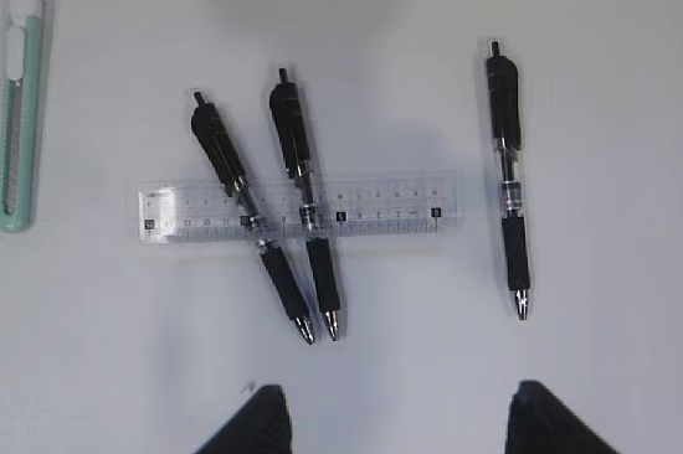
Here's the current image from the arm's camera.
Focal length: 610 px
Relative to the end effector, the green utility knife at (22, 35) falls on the left.
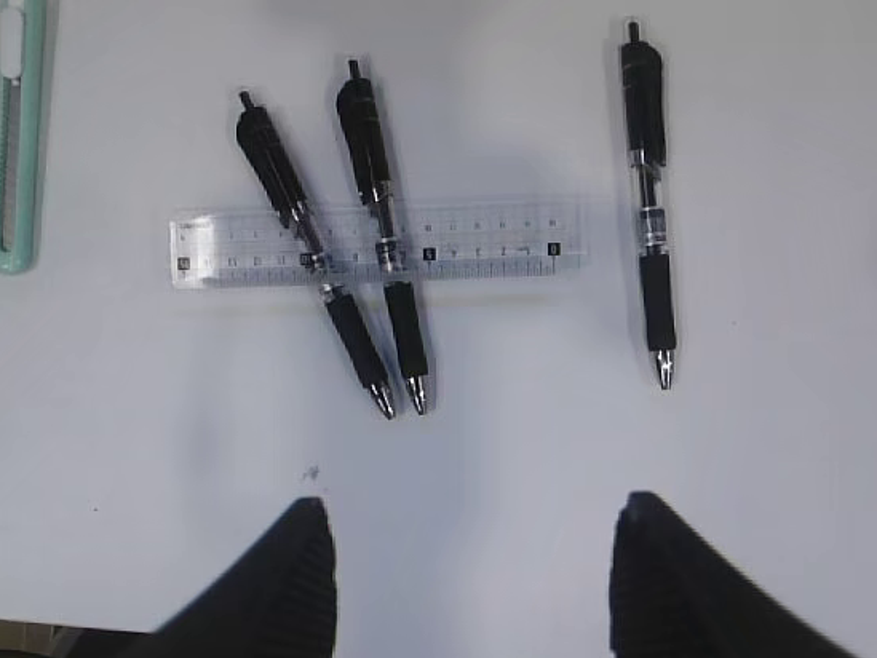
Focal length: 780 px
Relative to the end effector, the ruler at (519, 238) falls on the right.
